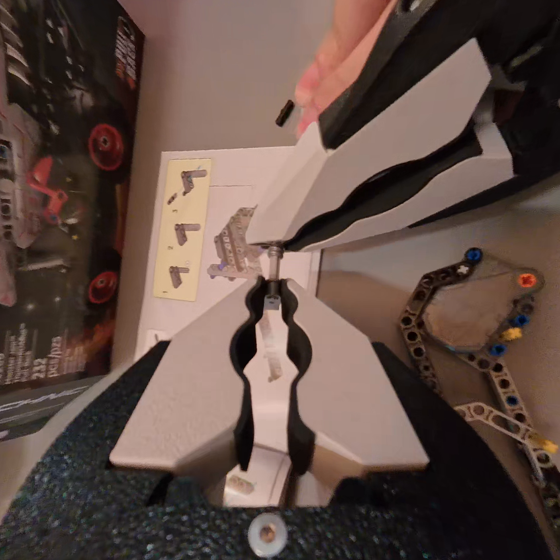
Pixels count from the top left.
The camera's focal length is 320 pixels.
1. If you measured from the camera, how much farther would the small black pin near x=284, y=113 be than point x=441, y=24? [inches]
approximately 5.7 inches
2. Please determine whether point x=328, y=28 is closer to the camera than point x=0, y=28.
no
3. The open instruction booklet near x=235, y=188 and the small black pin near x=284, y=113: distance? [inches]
approximately 2.2 inches
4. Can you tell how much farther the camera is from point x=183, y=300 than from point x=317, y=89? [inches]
approximately 4.2 inches
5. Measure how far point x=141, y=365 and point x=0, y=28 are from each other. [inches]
approximately 7.6 inches
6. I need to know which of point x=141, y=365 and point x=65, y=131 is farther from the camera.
point x=65, y=131
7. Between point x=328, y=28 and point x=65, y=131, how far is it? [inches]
approximately 6.9 inches
